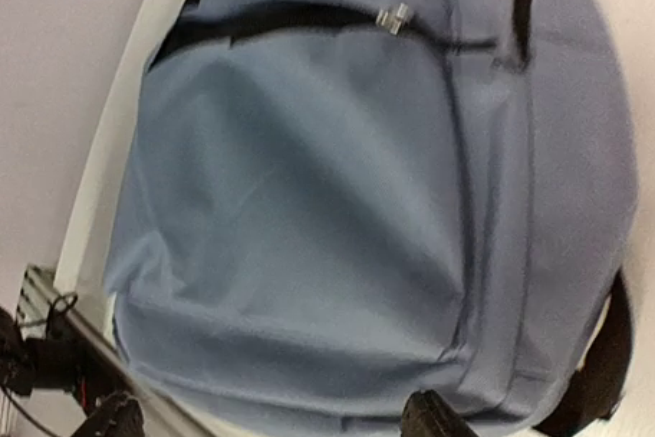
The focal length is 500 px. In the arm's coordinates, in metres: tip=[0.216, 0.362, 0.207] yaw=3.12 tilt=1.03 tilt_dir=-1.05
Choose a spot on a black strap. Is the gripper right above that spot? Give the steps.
Black strap: pixel (592, 398)
Where the gripper would land: (478, 371)
Offset right in the picture ≈ 0.042 m
Offset up in the picture ≈ -0.023 m
Picture right, in the arm's axes = (cos(yaw), sin(yaw)) = (cos(3.12), sin(3.12)) = (-1.000, 0.022)
Picture up, in the arm's axes = (-sin(yaw), cos(yaw)) = (-0.022, -1.000)
Move = offset right × picture right + offset up × picture up = 0.042 × (-1.000, 0.022) + (-0.023) × (-0.022, -1.000) = (-0.041, 0.024) m
Target = tip + move = (0.216, 0.362) + (-0.041, 0.024) = (0.175, 0.386) m
Distance to move = √((-0.041)² + 0.024²) = 0.048 m
Lined up (within 0.02 m)? 0.048 ≥ 0.02, so no
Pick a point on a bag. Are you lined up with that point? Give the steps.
Bag: pixel (378, 200)
Where the gripper would land: (478, 371)
Offset right in the picture ≈ -0.031 m
Offset up in the picture ≈ 0.075 m
Picture right, in the arm's axes = (cos(yaw), sin(yaw)) = (cos(3.12), sin(3.12)) = (-1.000, 0.022)
Picture up, in the arm's axes = (-sin(yaw), cos(yaw)) = (-0.022, -1.000)
Move = offset right × picture right + offset up × picture up = -0.031 × (-1.000, 0.022) + 0.075 × (-0.022, -1.000) = (0.029, -0.076) m
Target = tip + move = (0.216, 0.362) + (0.029, -0.076) = (0.245, 0.286) m
Distance to move = √(0.029² + (-0.076)²) = 0.081 m
Lined up (within 0.02 m)? 0.081 ≥ 0.02, so no
